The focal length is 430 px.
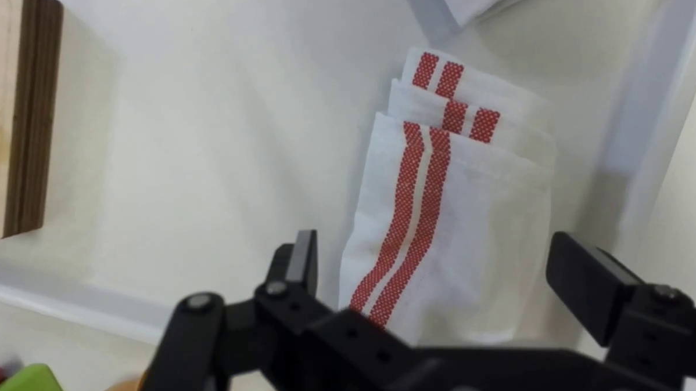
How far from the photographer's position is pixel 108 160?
0.277 meters

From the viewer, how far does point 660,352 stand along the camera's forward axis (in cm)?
8.7

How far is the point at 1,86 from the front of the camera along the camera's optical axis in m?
0.253

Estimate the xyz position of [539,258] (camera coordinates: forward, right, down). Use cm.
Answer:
(21.7, 9.8, 3.2)

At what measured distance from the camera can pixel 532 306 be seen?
258mm

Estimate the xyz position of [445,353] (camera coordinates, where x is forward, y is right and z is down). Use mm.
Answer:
(93, 21, 35)

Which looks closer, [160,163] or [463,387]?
[463,387]

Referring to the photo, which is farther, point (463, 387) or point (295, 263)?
point (295, 263)

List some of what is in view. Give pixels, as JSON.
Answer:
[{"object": "red-striped white cloth", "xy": [460, 221]}]

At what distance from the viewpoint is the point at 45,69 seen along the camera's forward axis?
0.266 metres

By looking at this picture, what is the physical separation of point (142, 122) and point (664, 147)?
1.000 ft

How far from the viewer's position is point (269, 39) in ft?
0.827

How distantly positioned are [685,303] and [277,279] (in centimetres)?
11.2

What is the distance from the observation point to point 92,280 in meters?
0.292

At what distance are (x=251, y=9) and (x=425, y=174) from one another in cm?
14.2

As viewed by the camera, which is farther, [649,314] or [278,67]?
[278,67]

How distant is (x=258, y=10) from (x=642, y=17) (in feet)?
0.695

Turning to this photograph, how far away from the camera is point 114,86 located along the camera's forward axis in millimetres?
268
